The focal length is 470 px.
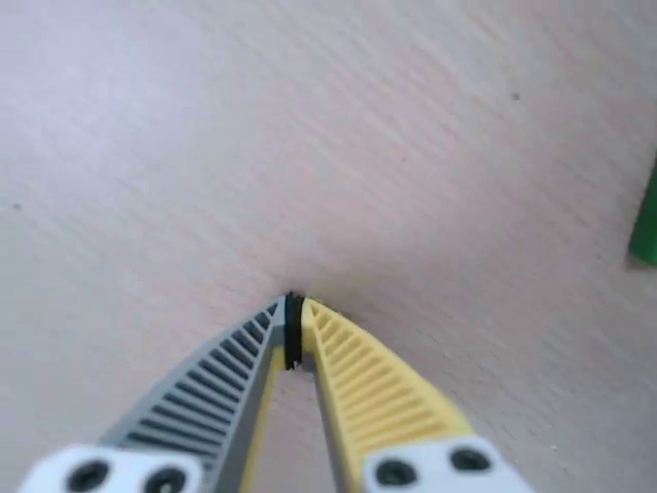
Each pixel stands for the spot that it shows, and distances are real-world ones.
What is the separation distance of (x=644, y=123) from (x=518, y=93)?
28mm

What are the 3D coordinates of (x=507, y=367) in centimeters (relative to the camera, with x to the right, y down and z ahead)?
(5.0, 3.3, 12.4)

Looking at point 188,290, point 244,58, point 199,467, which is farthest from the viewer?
point 188,290

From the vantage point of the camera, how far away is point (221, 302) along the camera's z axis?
11.6 centimetres

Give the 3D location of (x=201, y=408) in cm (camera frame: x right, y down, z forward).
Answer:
(-2.1, 3.1, 8.6)

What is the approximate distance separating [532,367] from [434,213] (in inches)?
2.08

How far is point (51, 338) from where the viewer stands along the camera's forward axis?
12.1 cm

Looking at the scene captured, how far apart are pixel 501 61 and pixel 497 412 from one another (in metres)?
0.092

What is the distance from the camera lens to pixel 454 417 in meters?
0.084

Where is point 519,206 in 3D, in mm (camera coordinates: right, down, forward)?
(46, -8, 105)

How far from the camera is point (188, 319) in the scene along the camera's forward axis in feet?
0.387

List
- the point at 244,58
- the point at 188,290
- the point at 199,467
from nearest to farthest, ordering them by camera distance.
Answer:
the point at 199,467
the point at 244,58
the point at 188,290

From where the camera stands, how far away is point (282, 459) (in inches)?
5.41

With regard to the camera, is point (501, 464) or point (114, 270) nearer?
point (501, 464)

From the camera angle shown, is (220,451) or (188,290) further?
(188,290)

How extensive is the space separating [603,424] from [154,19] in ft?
0.500

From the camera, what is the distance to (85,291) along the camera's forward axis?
4.52 inches

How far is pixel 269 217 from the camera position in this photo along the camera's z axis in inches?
4.19

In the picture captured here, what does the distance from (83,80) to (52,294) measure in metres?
0.053

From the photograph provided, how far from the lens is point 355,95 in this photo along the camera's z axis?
9.5 centimetres

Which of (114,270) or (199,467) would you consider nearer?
(199,467)

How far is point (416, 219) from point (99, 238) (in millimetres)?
73

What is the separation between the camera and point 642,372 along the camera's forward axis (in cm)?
12.4
